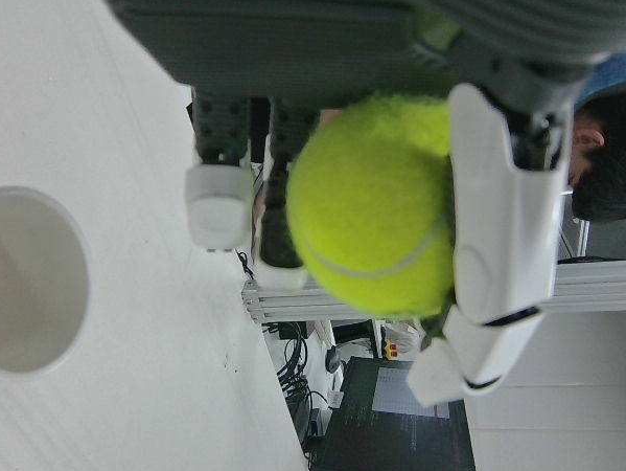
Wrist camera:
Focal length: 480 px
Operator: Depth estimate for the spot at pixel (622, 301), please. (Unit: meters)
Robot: 0.678 m
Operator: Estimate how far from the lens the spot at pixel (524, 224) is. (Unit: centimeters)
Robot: 8.2 cm
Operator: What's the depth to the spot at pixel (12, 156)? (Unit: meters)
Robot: 0.328 m
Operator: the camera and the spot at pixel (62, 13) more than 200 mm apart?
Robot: yes
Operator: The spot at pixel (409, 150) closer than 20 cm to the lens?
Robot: yes
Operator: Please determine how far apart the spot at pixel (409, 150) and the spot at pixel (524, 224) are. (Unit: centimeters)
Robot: 3.1 cm
